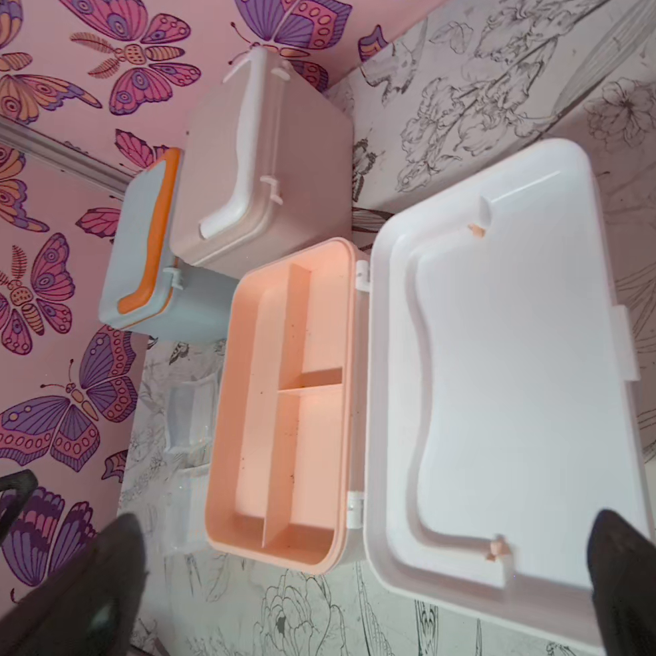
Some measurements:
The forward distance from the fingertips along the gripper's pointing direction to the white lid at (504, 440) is 11 centimeters.
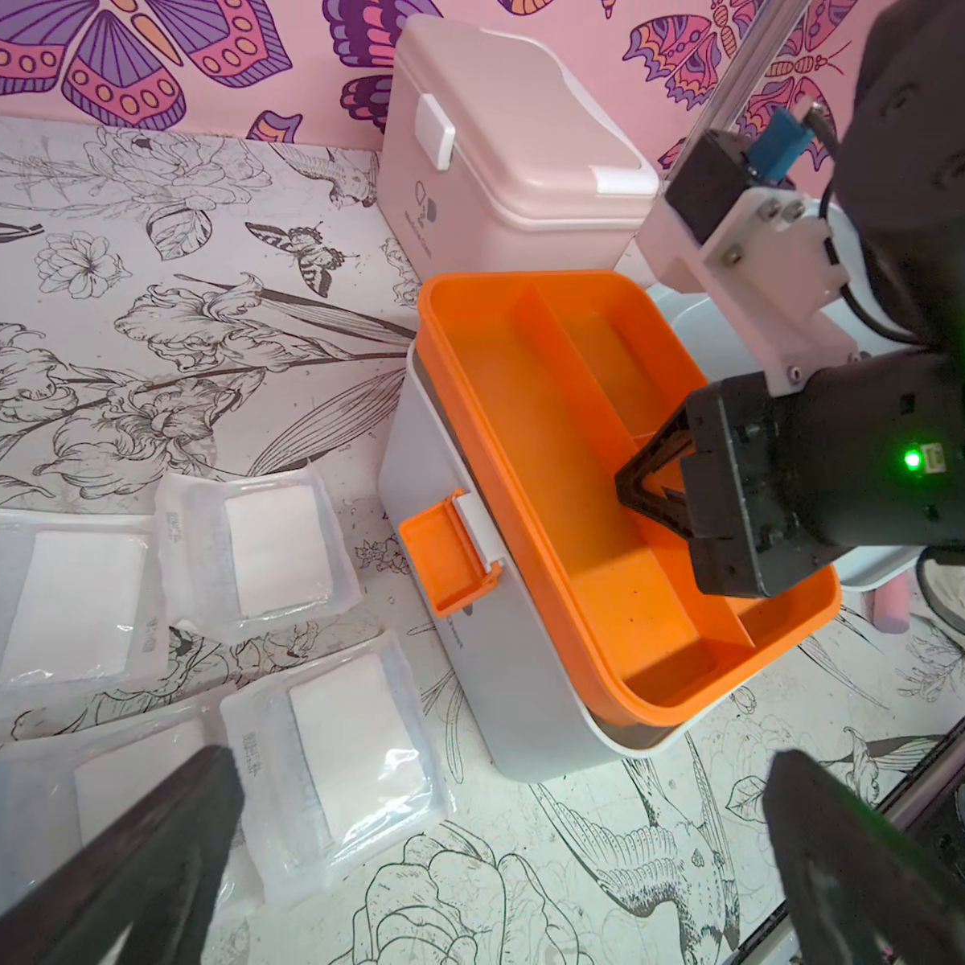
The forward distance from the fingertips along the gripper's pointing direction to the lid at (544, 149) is 38 centimeters.
